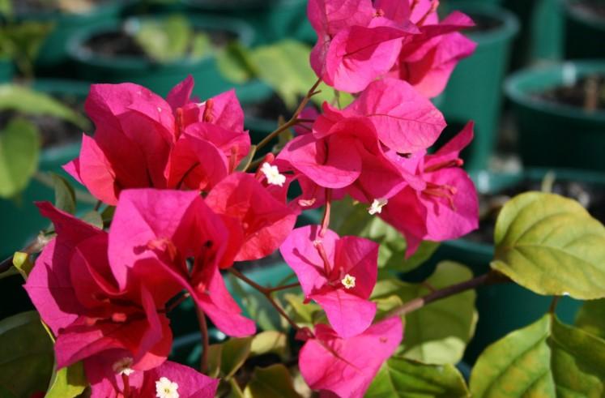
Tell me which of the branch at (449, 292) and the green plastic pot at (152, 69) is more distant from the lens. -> green plastic pot
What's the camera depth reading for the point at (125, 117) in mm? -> 492
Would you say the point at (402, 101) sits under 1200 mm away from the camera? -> Yes.
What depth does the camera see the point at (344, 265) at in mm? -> 498
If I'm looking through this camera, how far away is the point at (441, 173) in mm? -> 523
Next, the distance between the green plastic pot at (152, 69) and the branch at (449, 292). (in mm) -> 507
